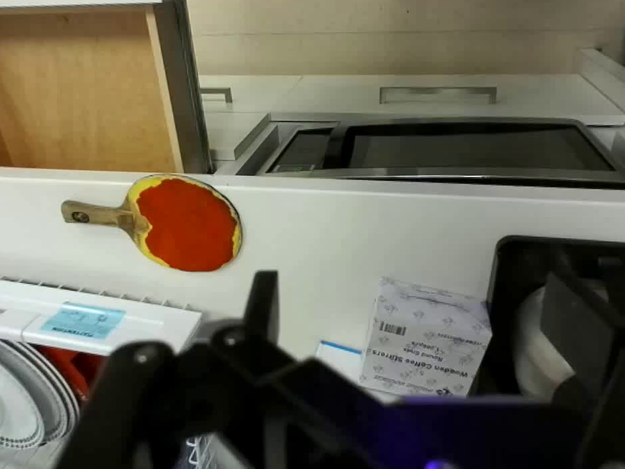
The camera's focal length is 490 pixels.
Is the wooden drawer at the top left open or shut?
The wooden drawer is open.
farther from camera: the spot at (x=356, y=34) or the spot at (x=94, y=328)?
The spot at (x=356, y=34)
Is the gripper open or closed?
The gripper looks open, though its fingers are dark and blurry.
please estimate depth for the spot at (x=421, y=311)
0.618 m
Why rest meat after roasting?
To keep its juices in
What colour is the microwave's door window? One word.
Black
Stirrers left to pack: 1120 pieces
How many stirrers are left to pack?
There are 1120 pieces left to pack.
What is the distance between the camera and the red paddle @ (x=187, y=223)?
0.671 m
i need the depth for the spot at (x=309, y=263)
0.685 m
